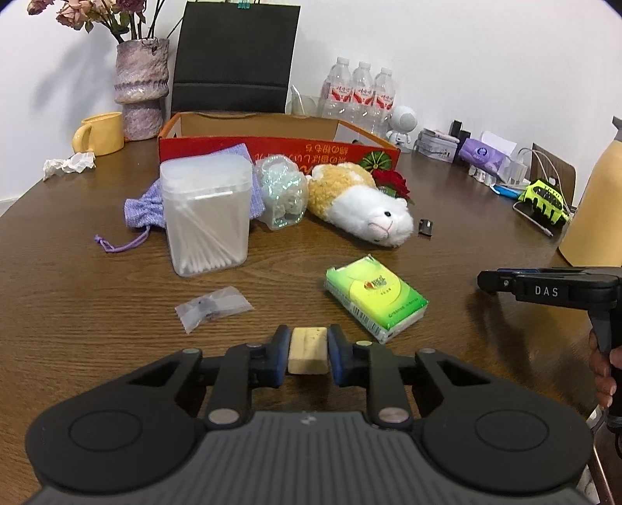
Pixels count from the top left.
How much more remote from the camera is the vase @ (x=142, y=92) than the purple pouch @ (x=145, y=207)? A rough figure will do. I'd say 0.22 m.
Checking: how far is the black paper bag @ (x=234, y=59) from my camera right now? A rough figure will do. Maybe 0.49 m.
Tell me: the yellow mug @ (x=99, y=134) or the small plastic bag @ (x=212, y=306), which is nearer the camera? Going with the small plastic bag.
What's the depth of the cotton swab jar @ (x=205, y=214) in this frame? A rough figure will do. Its depth is about 0.19 m.
What's the camera's distance to the spot at (x=371, y=203)? A rough figure will do. 0.27 m from the camera.
Using depth, how far is the black paper bag @ (x=234, y=59) from the small plastic bag @ (x=212, y=306)? A rough figure will do. Close to 0.55 m.
Who's closer to the camera, the green tissue pack @ (x=375, y=297) or the plush hamster @ (x=361, y=203)? The green tissue pack sits closer.
depth of the spot at (x=488, y=50)
A rough figure will do. That's 0.64 m.
